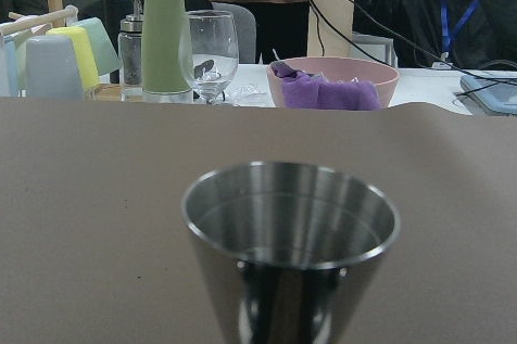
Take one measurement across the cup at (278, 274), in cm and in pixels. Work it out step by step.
Physical size ≈ 4.2 cm
Endpoints: (210, 295), (393, 240)
Size in pixels = √((393 − 210)² + (295 − 240)²) = 191 px
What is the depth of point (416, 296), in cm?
26.0
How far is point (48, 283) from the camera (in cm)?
27.0
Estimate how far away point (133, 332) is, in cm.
23.5
